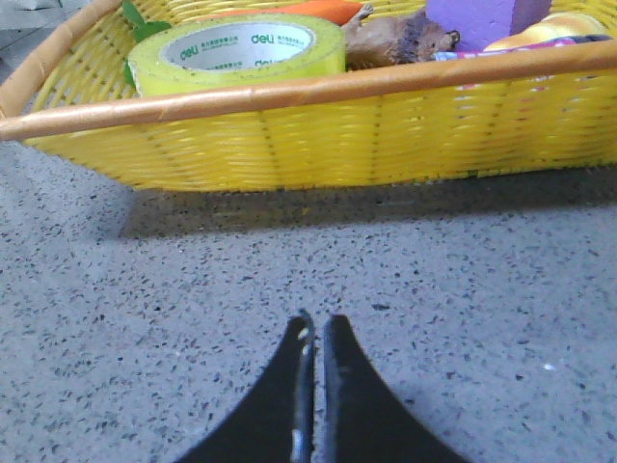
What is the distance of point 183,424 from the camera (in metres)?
0.147

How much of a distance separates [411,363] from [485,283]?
1.85 inches

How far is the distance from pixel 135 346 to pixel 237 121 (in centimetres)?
9.1

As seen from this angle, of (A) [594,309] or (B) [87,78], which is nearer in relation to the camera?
(A) [594,309]

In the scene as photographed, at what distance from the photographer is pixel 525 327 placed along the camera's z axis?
0.164m

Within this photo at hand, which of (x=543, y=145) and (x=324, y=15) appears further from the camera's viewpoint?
(x=324, y=15)

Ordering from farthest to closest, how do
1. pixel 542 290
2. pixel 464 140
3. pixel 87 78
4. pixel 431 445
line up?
1. pixel 87 78
2. pixel 464 140
3. pixel 542 290
4. pixel 431 445

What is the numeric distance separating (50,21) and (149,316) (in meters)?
0.541

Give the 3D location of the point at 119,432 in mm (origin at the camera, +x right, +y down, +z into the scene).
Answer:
(-60, 65, 147)

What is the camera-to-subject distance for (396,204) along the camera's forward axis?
0.732ft

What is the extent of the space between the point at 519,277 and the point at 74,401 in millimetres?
163

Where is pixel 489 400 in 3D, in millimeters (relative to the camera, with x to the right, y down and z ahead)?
(54, 54, 145)

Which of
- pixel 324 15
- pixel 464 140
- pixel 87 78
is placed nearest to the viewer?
pixel 464 140

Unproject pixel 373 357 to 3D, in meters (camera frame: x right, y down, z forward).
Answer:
(0.021, 0.046, 0.160)

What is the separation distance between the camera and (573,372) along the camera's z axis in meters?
0.149

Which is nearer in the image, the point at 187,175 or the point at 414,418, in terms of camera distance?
the point at 414,418

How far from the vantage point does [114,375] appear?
163 mm

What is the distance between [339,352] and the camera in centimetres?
9.3

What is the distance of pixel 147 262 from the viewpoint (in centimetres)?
20.7

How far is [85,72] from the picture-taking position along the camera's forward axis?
0.264m

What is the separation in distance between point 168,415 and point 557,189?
0.190 metres

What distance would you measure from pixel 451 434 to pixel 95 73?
25.7 centimetres

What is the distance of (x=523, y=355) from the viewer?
15.5 centimetres
